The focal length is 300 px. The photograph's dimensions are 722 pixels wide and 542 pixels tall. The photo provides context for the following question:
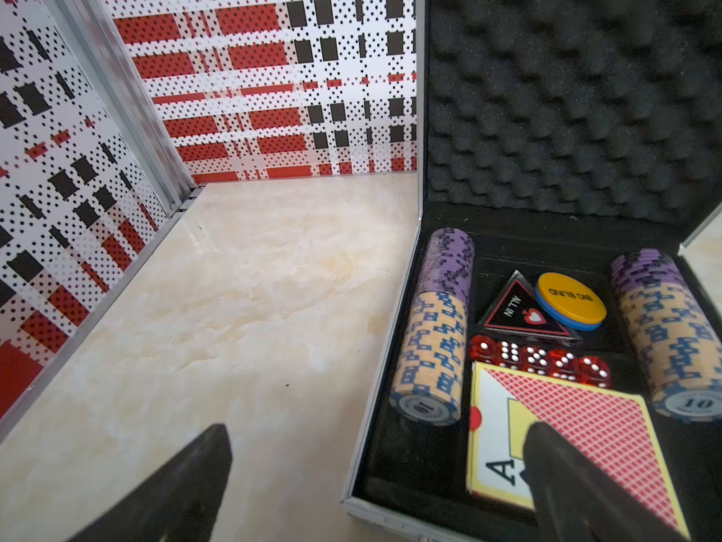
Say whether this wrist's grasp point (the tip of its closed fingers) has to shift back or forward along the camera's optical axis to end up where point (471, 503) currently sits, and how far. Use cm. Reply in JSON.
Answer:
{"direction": "forward", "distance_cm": 5.2}

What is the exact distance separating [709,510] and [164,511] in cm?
23.5

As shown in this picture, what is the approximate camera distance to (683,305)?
182 mm

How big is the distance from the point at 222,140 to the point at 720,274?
560 mm

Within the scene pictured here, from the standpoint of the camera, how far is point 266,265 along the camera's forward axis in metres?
0.317

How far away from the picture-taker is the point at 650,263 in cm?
20.7

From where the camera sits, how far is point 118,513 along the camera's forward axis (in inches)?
2.52

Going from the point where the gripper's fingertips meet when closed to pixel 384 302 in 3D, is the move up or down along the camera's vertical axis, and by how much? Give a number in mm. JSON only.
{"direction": "up", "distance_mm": 24}

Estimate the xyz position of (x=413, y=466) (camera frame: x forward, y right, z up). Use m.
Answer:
(0.167, 0.029, -0.101)

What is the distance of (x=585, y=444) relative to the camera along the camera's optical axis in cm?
15.4

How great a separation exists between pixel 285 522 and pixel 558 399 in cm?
16.4

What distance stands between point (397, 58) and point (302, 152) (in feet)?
0.562

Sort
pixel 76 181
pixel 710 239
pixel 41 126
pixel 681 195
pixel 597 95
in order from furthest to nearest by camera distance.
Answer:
pixel 76 181
pixel 41 126
pixel 710 239
pixel 681 195
pixel 597 95

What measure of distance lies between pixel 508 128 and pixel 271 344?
0.764ft

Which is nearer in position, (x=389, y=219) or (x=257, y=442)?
(x=257, y=442)

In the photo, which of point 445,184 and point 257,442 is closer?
point 257,442

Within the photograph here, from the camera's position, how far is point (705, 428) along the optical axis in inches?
6.48

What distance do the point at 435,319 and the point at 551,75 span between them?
0.157 m

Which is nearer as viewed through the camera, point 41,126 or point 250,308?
point 250,308

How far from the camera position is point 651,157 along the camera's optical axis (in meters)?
0.196

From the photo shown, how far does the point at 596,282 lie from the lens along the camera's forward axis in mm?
237

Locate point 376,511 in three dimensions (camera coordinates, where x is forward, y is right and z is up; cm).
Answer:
(14.3, 0.8, -10.6)

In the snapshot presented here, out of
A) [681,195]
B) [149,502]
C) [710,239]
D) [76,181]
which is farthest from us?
[76,181]

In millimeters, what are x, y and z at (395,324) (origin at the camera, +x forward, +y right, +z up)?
(208, 25, -35)

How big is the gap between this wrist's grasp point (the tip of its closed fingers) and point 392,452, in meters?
0.087

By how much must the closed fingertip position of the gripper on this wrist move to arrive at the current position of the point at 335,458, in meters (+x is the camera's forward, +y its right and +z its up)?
(0.087, -0.019, -0.055)

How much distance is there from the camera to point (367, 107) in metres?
0.395
